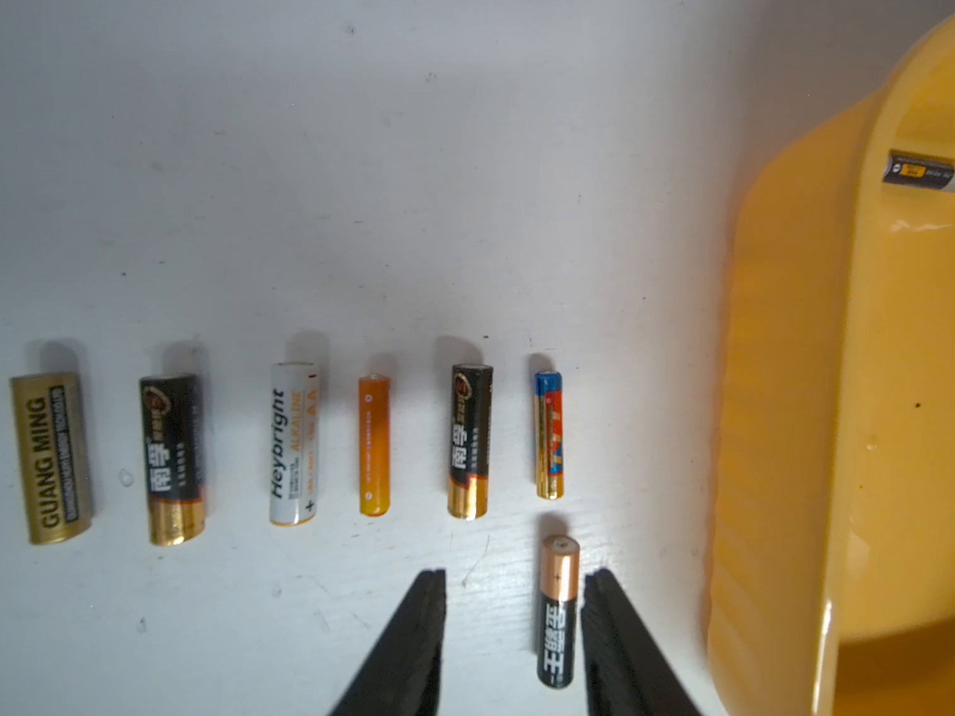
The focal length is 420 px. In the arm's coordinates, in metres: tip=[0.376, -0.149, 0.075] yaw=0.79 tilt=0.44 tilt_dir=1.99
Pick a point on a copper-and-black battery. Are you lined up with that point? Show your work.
Copper-and-black battery: at (558, 610)
Going straight down, the gripper lands at: (493, 495)
Gap right in the picture ≈ 0.022 m
Gap up in the picture ≈ -0.040 m
Picture right, in the arm's axes = (cos(yaw), sin(yaw)) = (cos(0.79), sin(0.79)) = (0.704, 0.710)
Picture up, in the arm's axes = (-sin(yaw), cos(yaw)) = (-0.710, 0.704)
Move = gap right · picture right + gap up · picture up = 0.022 · (0.704, 0.710) + (-0.040) · (-0.710, 0.704) = (0.044, -0.013) m
New position = tip + move = (0.376, -0.149) + (0.044, -0.013) = (0.420, -0.162) m
Length of the move = √(0.044² + (-0.013)²) = 0.046 m
Lined up (within 0.02 m)? 0.046 ≥ 0.02, so no
